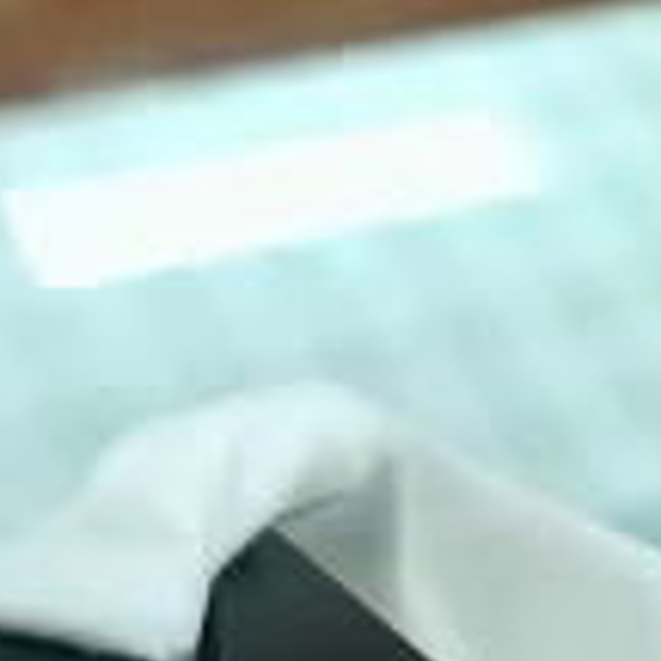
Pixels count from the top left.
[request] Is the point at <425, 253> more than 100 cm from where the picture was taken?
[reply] No.
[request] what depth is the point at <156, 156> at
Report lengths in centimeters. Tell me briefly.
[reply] Estimated at 85.0 cm.
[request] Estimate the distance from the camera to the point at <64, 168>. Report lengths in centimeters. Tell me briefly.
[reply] 82.6 cm.
